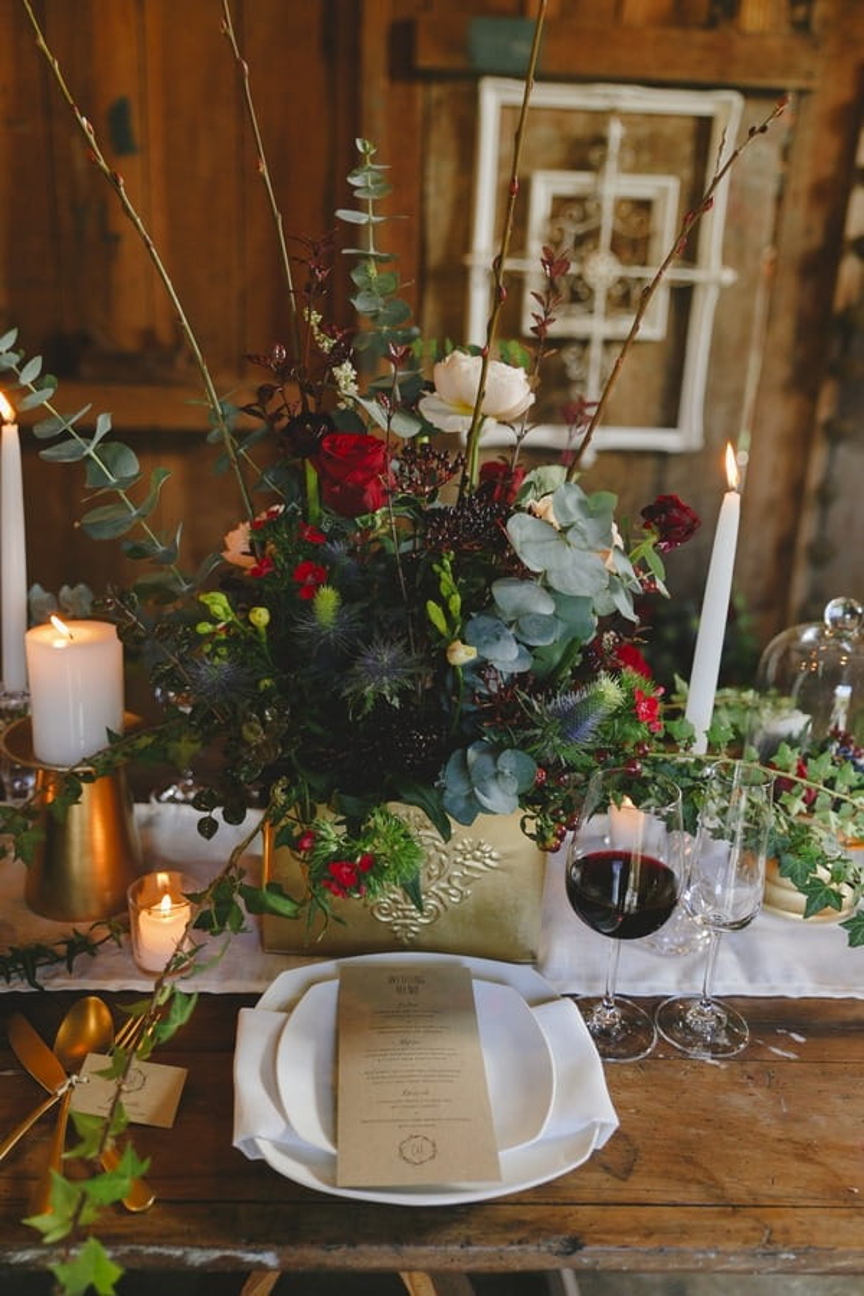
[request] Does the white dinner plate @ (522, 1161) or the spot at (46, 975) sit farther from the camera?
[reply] spot at (46, 975)
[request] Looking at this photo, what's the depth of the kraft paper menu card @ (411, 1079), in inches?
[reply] 44.6
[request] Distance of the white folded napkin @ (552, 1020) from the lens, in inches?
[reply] 46.9
